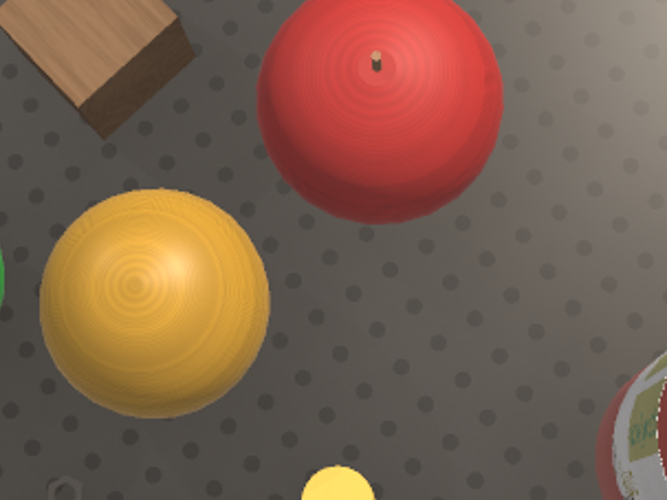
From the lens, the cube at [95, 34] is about forty-four centimetres away.
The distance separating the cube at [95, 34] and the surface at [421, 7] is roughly nine centimetres.
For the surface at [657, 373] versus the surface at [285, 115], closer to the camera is the surface at [657, 373].
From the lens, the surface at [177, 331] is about forty centimetres away.
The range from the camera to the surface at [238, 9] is forty-eight centimetres.
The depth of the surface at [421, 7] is forty-one centimetres.
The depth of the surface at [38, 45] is forty-four centimetres.
